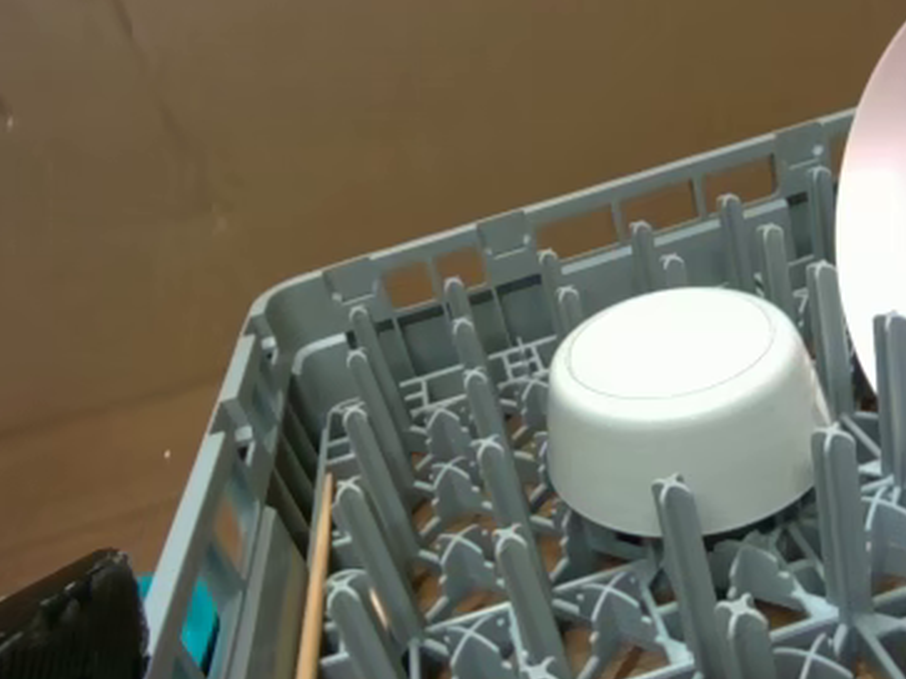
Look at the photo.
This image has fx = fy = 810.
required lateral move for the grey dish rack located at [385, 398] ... left
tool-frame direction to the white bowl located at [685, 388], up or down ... down
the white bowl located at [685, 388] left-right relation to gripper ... right
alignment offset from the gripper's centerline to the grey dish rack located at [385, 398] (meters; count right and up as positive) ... (-0.081, -0.170)
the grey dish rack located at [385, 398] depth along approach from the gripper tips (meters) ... 0.322
